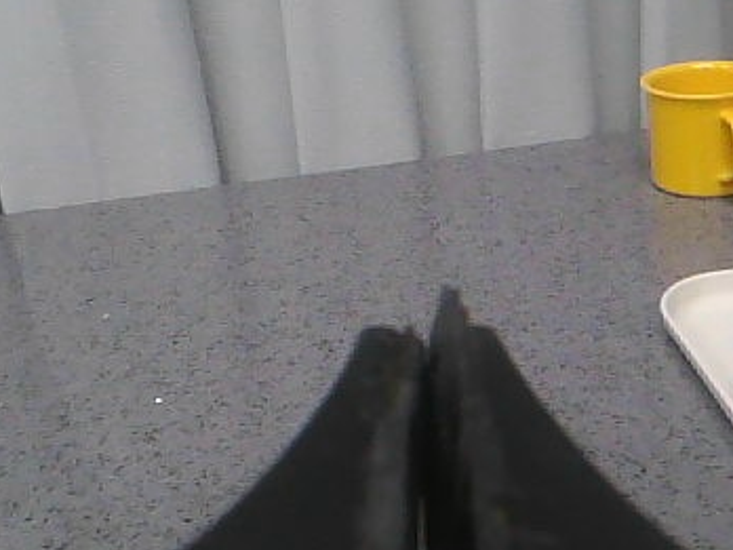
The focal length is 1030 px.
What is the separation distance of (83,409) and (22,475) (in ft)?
0.159

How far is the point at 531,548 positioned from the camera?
7.5cm

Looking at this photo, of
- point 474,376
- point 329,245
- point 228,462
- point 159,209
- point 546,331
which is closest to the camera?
point 474,376

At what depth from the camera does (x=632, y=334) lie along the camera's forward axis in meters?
0.498

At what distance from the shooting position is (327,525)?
0.078m

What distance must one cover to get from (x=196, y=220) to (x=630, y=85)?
1.111ft

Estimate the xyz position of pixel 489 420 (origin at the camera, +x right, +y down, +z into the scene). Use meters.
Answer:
(0.011, 0.013, 0.095)

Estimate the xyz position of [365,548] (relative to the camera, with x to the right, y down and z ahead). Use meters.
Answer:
(0.000, 0.019, 0.074)

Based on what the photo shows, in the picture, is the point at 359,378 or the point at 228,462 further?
the point at 228,462

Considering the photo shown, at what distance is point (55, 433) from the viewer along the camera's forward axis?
0.488 m

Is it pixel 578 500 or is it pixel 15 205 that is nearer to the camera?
pixel 578 500

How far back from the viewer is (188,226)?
2.284 feet

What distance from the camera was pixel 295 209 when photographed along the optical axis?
0.702 meters

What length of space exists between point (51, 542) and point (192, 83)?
15.31 inches

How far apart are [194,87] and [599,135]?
30.1 cm

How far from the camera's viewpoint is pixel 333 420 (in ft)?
0.321

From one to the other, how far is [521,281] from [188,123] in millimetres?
292

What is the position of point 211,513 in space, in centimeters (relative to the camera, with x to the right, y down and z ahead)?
(-5.9, 9.1, 41.8)

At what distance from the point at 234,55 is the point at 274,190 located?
10.1 centimetres

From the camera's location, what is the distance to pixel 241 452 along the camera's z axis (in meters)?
0.453

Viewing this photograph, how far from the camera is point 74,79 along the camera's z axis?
71.5 cm

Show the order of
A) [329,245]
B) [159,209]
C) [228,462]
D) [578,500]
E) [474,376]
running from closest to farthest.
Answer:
[578,500], [474,376], [228,462], [329,245], [159,209]

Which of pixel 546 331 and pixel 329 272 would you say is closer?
pixel 546 331
